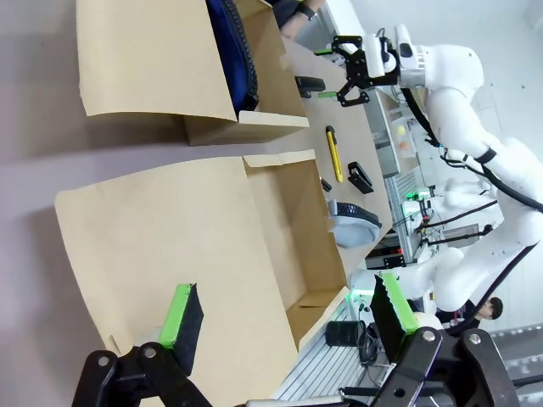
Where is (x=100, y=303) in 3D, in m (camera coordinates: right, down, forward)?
(-0.117, 0.066, 0.182)

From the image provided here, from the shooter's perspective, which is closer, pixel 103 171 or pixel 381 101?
pixel 103 171

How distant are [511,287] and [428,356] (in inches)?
150.42

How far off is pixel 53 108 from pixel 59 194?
5.23 inches

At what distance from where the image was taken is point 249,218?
31.9 cm

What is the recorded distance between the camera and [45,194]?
22.8 cm

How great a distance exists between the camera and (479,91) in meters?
2.506

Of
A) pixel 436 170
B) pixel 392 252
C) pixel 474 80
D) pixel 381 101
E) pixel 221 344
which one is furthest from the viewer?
pixel 436 170

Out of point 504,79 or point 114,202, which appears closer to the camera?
point 114,202

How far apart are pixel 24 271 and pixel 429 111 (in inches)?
26.18

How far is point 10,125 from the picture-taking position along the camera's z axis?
202 millimetres

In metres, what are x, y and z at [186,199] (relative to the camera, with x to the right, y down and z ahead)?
(-0.073, -0.008, 0.259)

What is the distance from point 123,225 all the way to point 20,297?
12.3cm

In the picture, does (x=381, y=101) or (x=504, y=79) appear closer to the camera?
(x=381, y=101)

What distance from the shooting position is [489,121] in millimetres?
2519

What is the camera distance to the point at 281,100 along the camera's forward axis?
0.487 metres

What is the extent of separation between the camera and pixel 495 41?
2.231 meters

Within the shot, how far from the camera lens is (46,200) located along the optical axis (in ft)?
0.748

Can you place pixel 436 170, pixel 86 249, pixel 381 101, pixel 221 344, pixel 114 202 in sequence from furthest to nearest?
1. pixel 436 170
2. pixel 381 101
3. pixel 221 344
4. pixel 114 202
5. pixel 86 249

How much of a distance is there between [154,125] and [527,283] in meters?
3.876

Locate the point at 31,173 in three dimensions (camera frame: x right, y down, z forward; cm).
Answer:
(-21.9, -3.2, 22.0)

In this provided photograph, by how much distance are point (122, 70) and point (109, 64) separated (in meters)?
0.013

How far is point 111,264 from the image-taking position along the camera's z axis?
7.72 inches
